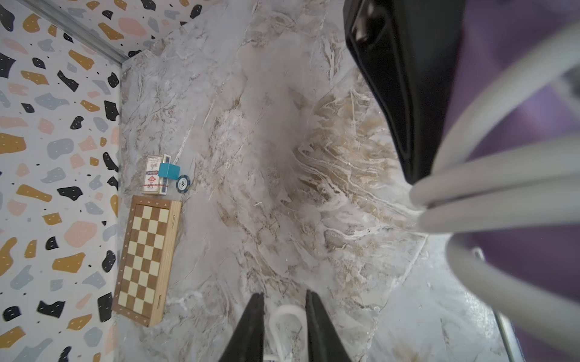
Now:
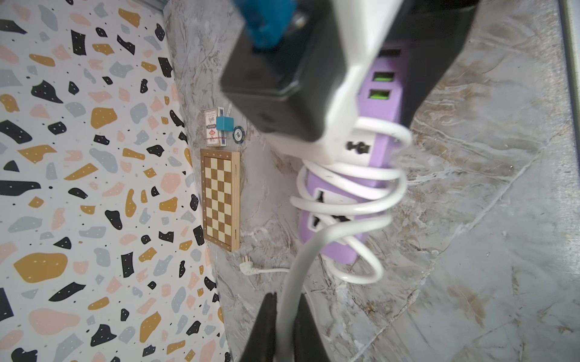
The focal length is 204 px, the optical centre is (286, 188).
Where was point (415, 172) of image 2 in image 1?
[353, 228]
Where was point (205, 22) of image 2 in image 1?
[166, 80]
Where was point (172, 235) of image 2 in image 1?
[62, 306]
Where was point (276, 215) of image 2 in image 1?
[215, 275]
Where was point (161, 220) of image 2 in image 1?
[49, 284]
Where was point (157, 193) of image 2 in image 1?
[55, 245]
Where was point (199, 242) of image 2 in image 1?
[103, 318]
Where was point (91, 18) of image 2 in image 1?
[30, 48]
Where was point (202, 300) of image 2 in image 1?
out of view
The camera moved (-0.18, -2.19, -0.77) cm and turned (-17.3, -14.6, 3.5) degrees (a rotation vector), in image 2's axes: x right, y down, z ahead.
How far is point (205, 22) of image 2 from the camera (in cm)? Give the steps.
In image 1: (166, 80)
Lens distortion: small, but non-square pixels can throw off triangulation
Depth by eye ≈ 50.9 cm
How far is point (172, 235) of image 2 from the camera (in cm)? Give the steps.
In image 1: (62, 306)
Lens distortion: small, but non-square pixels can throw off triangulation
Depth by eye ≈ 57.4 cm
